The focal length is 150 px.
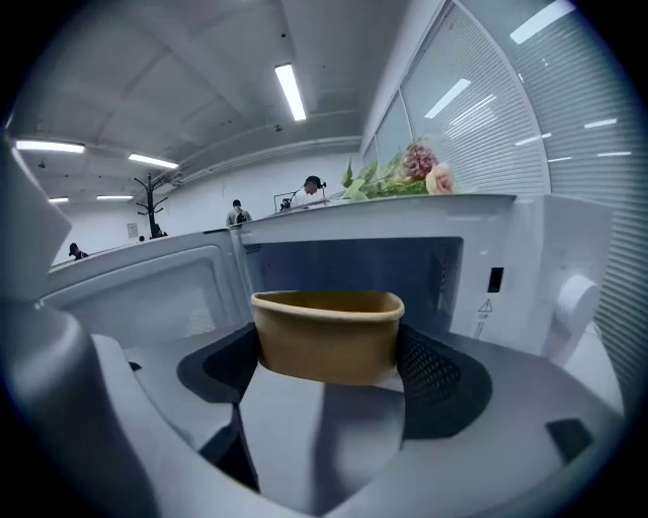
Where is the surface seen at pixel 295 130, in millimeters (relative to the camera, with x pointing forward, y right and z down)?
(3317, -786, -3310)

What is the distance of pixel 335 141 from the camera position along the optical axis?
324.6 cm

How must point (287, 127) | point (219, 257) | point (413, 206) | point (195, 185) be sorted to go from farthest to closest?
point (195, 185) → point (287, 127) → point (219, 257) → point (413, 206)

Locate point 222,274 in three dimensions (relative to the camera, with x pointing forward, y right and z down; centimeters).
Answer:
(23.6, -17.9, 3.3)

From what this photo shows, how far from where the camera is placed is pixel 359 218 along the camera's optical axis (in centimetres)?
15.9

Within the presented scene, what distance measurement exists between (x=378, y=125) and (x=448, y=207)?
2989 millimetres

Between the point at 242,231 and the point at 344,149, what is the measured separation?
14.888 feet

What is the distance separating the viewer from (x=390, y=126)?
169.5 centimetres

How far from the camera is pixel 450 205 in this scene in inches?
4.53

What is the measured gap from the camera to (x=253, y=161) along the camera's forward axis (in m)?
3.786

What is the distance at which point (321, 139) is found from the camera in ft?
10.635

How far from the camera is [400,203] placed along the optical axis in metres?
0.136

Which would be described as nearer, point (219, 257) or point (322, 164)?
point (219, 257)

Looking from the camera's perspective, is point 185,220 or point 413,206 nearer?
point 413,206

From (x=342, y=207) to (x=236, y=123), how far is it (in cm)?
515.9

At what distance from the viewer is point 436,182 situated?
17.5cm

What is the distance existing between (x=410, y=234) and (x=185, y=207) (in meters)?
6.779
